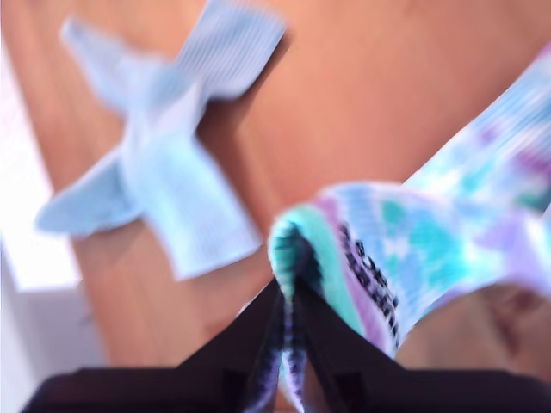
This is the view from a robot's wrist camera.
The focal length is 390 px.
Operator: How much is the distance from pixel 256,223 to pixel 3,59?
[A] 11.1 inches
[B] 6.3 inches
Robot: A
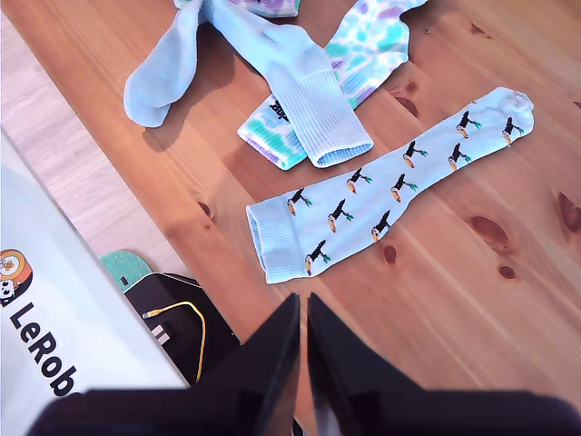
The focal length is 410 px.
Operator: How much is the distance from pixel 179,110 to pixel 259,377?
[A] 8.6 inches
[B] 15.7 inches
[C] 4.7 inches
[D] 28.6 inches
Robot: B
